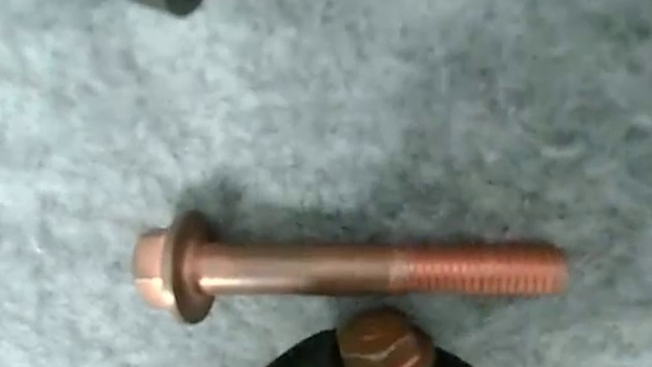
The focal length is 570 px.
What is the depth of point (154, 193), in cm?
10.9
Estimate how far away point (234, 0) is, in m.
0.09
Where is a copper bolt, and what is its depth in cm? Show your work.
Position in the image: (181, 268)
Opposite edges: (134, 266), (566, 266)
Apparent size = 566 - 134 = 432 px
True size ≈ 7.5 cm
Depth = focal length × true size / apparent size = 570 × 7.5 / 432 = 9.9 cm
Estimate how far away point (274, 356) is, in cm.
13.1
